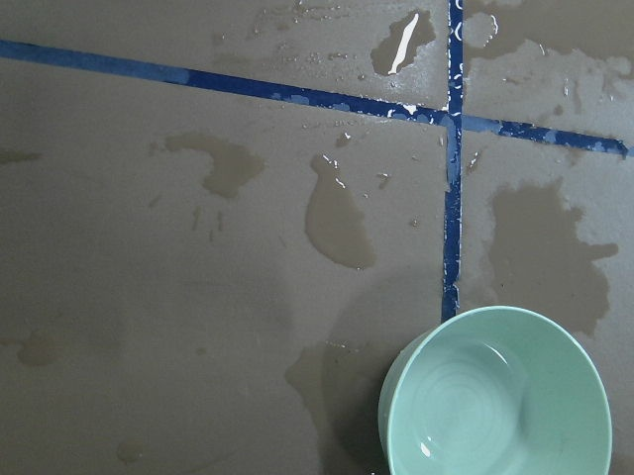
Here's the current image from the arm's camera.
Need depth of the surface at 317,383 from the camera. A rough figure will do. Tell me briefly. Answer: The depth of the surface at 317,383 is 247 mm.
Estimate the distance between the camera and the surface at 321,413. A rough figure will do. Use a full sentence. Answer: The estimated depth of the surface at 321,413 from the camera is 245 mm.
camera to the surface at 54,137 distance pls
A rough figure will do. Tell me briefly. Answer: The depth of the surface at 54,137 is 235 mm.
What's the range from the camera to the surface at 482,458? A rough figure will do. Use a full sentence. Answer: The distance between the camera and the surface at 482,458 comes out to 257 mm.
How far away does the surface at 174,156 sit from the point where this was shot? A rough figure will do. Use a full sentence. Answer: In this image, the depth of the surface at 174,156 is roughly 247 mm.
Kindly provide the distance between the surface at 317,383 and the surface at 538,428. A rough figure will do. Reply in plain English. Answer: Straight-line distance, the surface at 317,383 to the surface at 538,428: 128 mm.
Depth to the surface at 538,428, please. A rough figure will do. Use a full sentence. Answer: The range from the camera to the surface at 538,428 is 258 mm.
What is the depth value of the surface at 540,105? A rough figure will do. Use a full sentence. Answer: The surface at 540,105 has a depth from the camera of 301 mm.
